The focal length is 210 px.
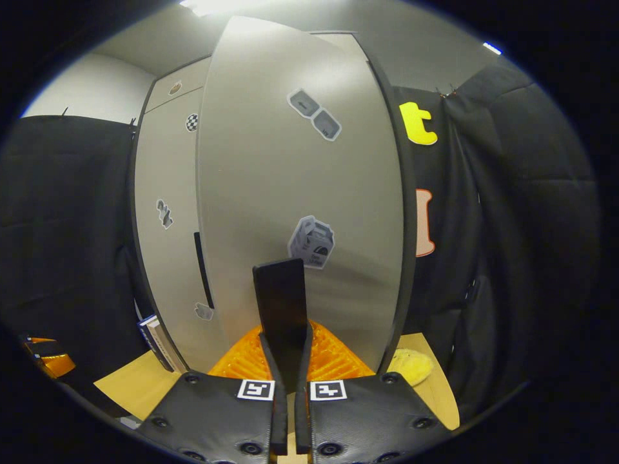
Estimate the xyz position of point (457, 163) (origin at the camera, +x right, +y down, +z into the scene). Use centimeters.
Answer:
(70.0, -36.5, 74.1)

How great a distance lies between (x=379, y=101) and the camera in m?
0.23

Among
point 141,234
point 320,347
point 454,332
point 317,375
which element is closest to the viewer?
point 317,375

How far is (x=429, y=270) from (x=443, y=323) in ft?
1.05

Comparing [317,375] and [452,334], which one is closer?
[317,375]

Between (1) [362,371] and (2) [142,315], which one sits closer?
(1) [362,371]

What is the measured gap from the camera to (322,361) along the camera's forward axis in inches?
3.22

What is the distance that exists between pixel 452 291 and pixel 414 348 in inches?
13.42

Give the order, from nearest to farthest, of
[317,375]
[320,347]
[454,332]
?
[317,375]
[320,347]
[454,332]

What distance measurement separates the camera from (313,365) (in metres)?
0.08

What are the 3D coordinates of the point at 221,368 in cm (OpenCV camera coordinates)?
(-3.9, 7.3, 7.0)

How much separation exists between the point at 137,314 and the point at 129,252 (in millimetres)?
444

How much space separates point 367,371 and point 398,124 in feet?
1.05

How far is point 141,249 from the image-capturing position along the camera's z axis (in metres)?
0.32

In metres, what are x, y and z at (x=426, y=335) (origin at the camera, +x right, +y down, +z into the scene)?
(0.604, 0.579, 0.803)

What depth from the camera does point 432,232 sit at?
31.81 inches

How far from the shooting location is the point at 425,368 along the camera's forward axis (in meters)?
0.42

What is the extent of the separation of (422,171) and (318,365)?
94.4cm

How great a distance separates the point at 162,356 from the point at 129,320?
702 mm

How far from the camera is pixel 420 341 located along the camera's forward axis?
0.69 m

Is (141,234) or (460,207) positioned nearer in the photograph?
(141,234)

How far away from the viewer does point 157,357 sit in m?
0.45

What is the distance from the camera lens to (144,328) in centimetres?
42.1
